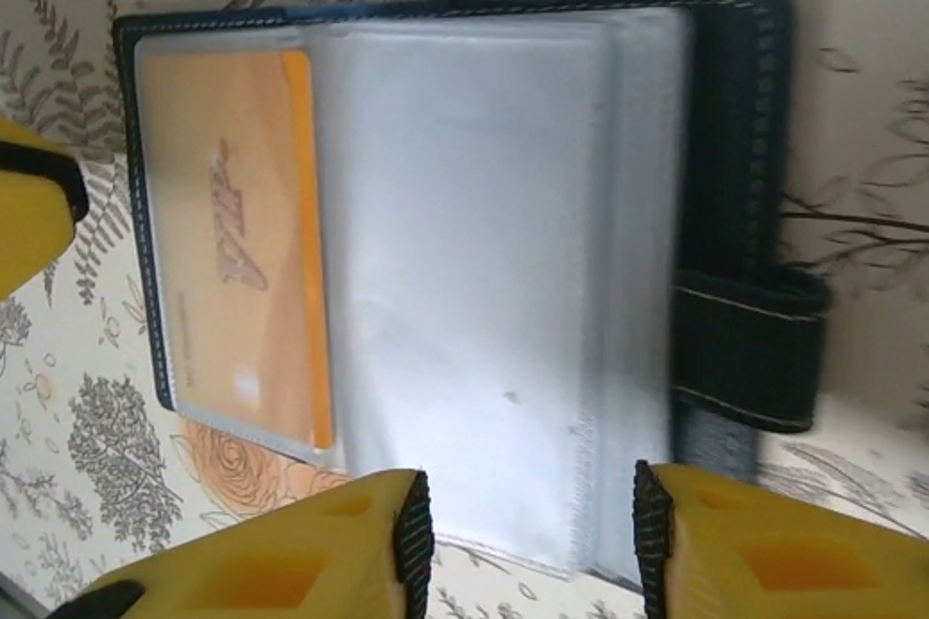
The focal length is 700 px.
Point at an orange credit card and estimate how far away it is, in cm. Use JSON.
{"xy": [226, 115], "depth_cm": 15.1}
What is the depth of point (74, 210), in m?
0.155
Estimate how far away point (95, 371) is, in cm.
21.9
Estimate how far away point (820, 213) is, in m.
0.104
